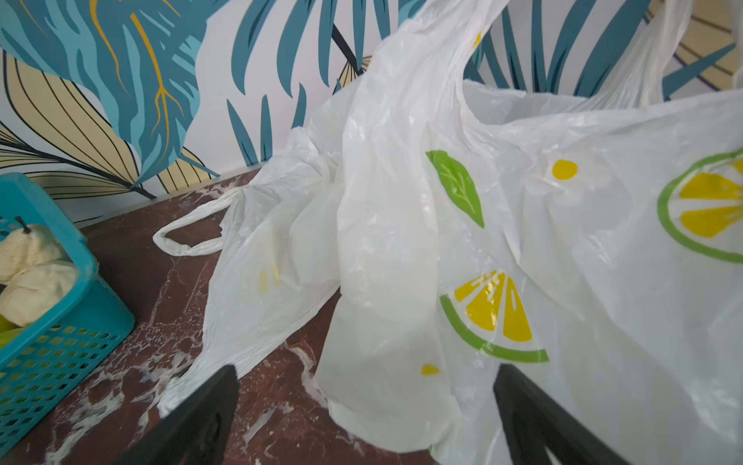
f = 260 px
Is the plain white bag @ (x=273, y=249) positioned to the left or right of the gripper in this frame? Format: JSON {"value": "left"}
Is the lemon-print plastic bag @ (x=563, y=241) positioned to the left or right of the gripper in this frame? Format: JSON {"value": "right"}
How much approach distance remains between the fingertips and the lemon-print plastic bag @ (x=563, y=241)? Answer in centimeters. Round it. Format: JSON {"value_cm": 7}
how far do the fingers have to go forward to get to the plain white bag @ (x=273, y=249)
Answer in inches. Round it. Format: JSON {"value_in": 4}
